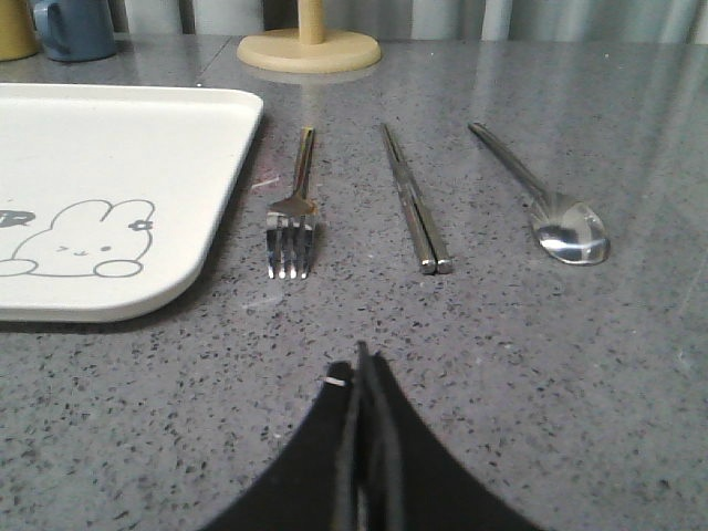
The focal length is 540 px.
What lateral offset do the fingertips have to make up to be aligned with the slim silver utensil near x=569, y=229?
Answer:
I'd say 10.6cm to the right.
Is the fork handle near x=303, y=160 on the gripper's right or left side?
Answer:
From what I can see, left.
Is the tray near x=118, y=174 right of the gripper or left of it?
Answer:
Left.
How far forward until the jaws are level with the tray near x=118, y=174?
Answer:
21.9cm more.
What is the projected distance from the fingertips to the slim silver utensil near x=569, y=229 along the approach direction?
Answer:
16.5cm or so.
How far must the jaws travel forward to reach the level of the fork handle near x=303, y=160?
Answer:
I'd say 24.3cm.
